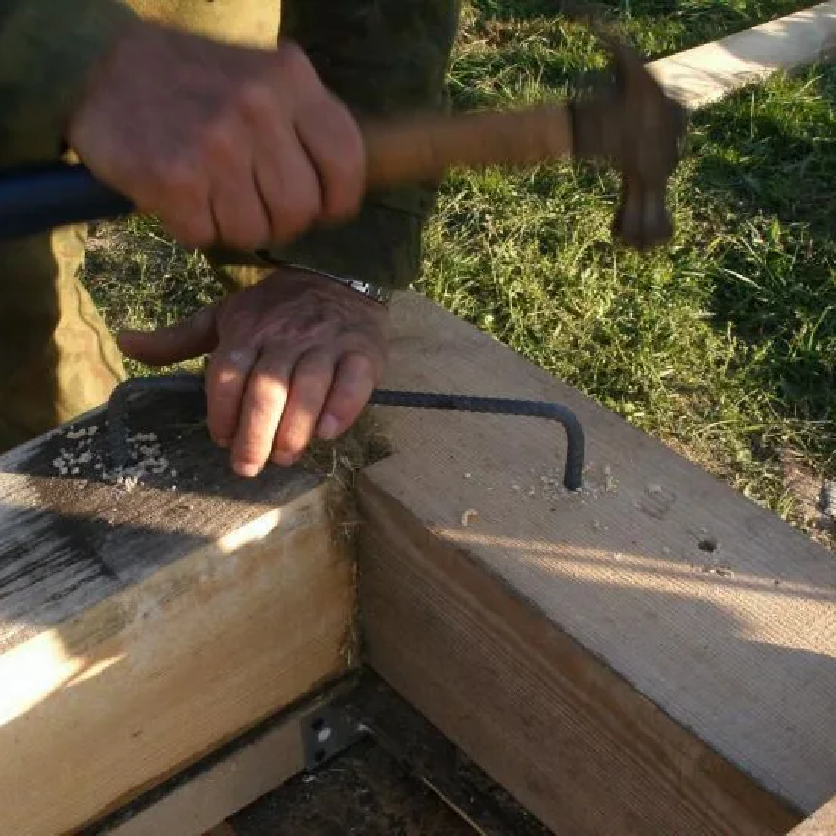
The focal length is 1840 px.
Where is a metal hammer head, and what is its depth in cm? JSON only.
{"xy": [633, 142], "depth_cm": 88.3}
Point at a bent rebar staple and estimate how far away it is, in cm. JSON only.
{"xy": [376, 397], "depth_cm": 98.0}
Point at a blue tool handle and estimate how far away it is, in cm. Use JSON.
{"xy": [22, 202], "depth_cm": 87.6}
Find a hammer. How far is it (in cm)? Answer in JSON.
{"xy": [389, 158], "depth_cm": 89.9}
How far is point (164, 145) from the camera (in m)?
0.872
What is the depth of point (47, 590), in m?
0.901
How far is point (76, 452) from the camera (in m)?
0.982
